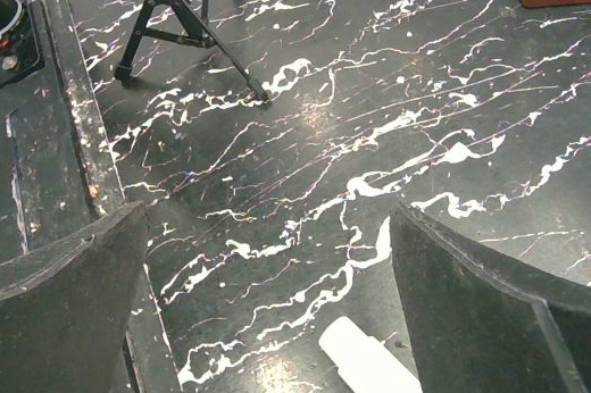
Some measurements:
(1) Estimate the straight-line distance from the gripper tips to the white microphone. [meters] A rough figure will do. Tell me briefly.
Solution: Measured at the fingertips, my distance to the white microphone is 0.16 meters.
